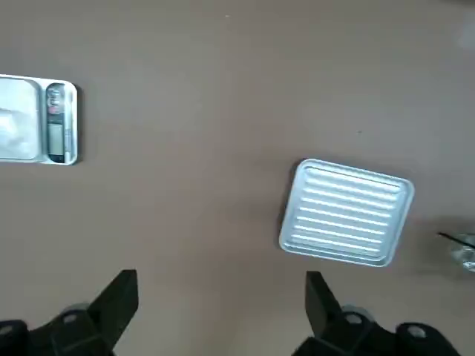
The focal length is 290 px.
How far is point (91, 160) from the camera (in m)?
0.54
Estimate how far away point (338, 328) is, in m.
0.09
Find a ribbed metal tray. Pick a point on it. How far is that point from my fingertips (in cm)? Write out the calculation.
Where the fingertips would meet: at (223, 275), depth ~ 15.6 cm
Ribbed metal tray: at (346, 211), depth ~ 60.2 cm
Forward = object depth - fingertip depth = 60.2 - 15.6 = 44.6 cm
Right of the fingertips ~ 23.5 cm
Down from the fingertips ~ 1.2 cm
Total distance = sqrt(forward**2 + right**2 + down**2) = sqrt(44.6**2 + 23.5**2 + 1.2**2) = 50.4 cm
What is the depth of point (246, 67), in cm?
53.4
